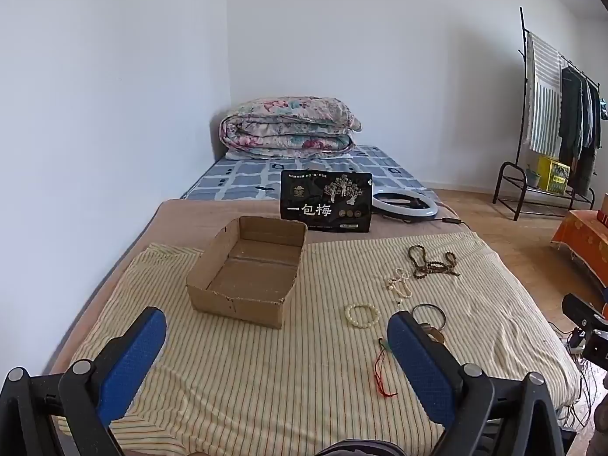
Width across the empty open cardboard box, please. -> 18.9 centimetres
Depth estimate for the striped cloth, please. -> 33.9 centimetres
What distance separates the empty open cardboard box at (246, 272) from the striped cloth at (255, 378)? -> 23.8 centimetres
